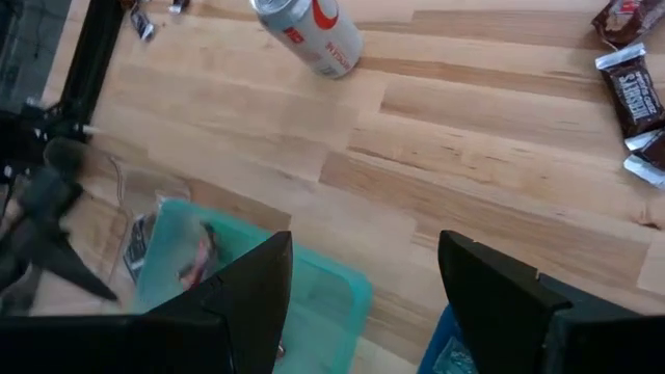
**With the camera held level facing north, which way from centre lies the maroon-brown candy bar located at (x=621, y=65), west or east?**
East

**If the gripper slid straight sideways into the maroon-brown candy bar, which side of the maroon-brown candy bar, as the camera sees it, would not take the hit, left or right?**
Right

